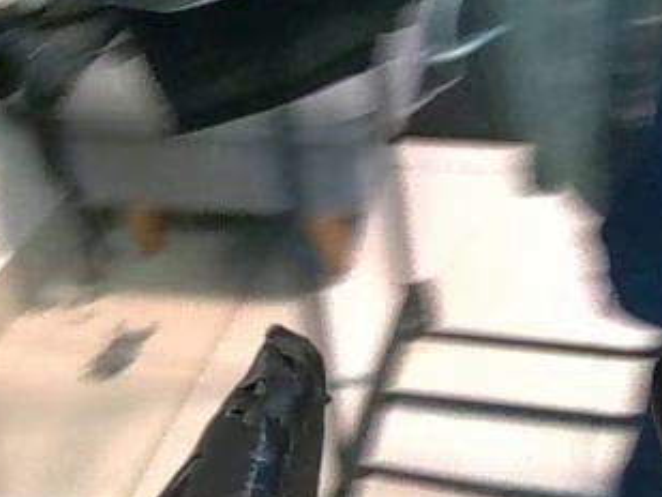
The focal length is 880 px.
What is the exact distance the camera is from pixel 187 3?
1.579 ft

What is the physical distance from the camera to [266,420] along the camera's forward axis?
84 millimetres

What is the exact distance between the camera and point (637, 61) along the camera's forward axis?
1.307 feet

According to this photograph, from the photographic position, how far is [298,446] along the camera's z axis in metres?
0.086
